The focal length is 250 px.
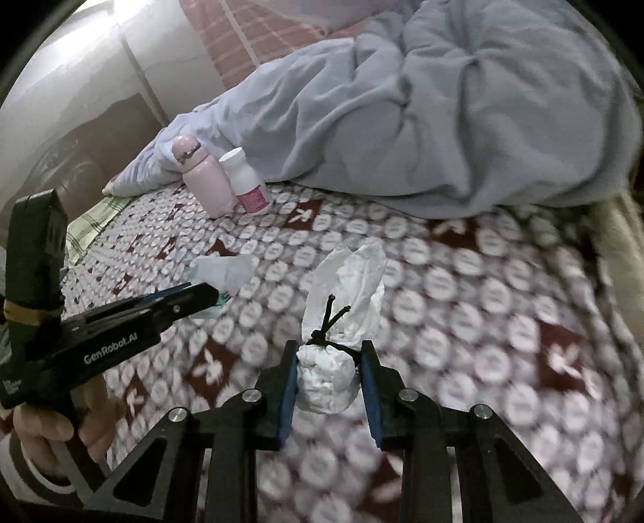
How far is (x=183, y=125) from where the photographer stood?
25.54 inches

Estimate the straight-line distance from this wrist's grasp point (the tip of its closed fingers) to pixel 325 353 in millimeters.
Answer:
28

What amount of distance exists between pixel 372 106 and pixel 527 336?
0.237m

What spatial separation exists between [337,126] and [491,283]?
20.3 cm

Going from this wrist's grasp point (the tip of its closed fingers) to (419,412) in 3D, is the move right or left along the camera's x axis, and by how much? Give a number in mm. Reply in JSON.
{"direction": "right", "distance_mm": 29}

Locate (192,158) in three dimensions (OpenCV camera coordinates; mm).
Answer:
(-209, -202, 317)

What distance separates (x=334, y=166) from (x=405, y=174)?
8.3 centimetres

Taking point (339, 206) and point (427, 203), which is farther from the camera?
point (339, 206)

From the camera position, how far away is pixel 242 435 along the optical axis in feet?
0.188

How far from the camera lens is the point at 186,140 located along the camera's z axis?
0.302 metres

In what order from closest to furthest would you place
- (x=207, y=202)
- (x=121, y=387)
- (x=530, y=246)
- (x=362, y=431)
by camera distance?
(x=362, y=431) → (x=530, y=246) → (x=121, y=387) → (x=207, y=202)

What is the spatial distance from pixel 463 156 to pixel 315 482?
280 millimetres

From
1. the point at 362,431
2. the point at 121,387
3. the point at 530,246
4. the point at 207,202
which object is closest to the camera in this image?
the point at 362,431

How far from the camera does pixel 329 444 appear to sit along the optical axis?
0.464ft

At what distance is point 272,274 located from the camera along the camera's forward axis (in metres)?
0.265

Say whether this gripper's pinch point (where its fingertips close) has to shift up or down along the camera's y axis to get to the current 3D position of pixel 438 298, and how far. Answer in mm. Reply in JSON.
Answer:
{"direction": "up", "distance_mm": 27}

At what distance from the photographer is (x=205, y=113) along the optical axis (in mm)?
487

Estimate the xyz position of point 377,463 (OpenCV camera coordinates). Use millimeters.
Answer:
(33, 110, 122)

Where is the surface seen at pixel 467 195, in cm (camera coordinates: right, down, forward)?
(13.0, -8.2, 18.7)

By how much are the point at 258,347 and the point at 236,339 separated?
0.093 feet

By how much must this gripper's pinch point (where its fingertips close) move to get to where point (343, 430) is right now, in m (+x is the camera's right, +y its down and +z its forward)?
(0.012, 0.060, 0.016)

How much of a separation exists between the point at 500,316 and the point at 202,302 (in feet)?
0.702

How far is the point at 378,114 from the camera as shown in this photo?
0.189 metres

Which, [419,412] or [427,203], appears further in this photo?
[427,203]

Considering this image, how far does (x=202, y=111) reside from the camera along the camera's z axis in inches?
21.03

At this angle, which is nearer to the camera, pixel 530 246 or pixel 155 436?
pixel 155 436

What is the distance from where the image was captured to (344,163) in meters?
0.234
